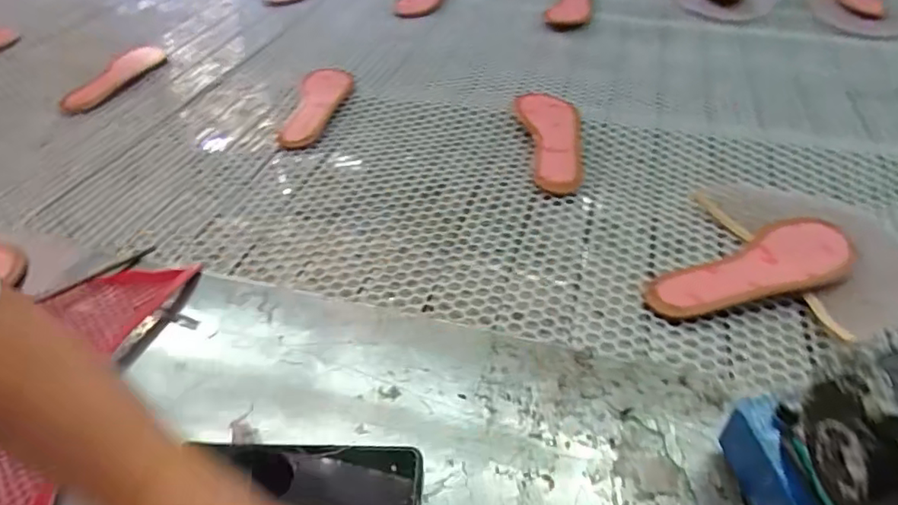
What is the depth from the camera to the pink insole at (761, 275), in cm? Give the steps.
Edge pixels: (643, 293), (851, 243)
Actual size parallel to the image plane ≈ 19.6 cm
Size in pixels = √((851 − 643)² + (293 − 243)²) = 214 px
Focal length ≈ 590 px
Depth = focal length × actual size / size in pixels = 590 × 19.6 / 214 = 54.0 cm
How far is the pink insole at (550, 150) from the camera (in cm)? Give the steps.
Edge pixels: (539, 92), (568, 195)
Actual size parallel to the image plane ≈ 13.0 cm
Size in pixels = √((568 − 539)² + (195 − 92)²) = 107 px
Depth = focal length × actual size / size in pixels = 590 × 13.0 / 107 = 71.7 cm
